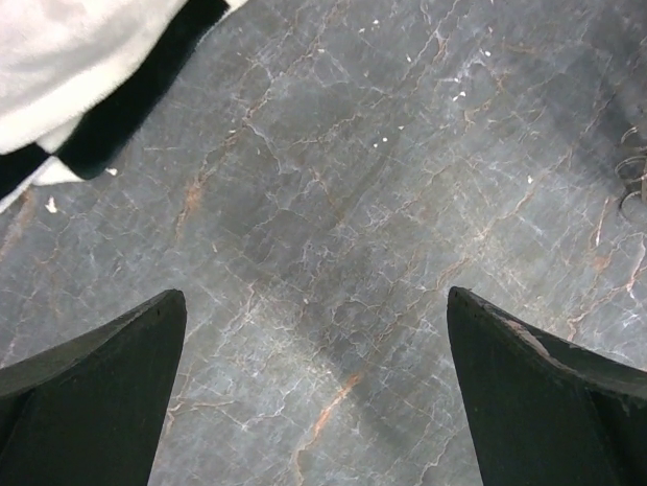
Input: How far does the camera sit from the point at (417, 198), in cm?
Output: around 30.7cm
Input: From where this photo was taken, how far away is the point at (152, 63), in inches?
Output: around 11.0in
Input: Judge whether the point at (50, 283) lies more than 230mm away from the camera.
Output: yep
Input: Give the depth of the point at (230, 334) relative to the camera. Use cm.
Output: around 31.0cm
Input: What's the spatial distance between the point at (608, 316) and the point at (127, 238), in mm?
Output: around 338mm
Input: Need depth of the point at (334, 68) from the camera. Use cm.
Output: around 29.8cm
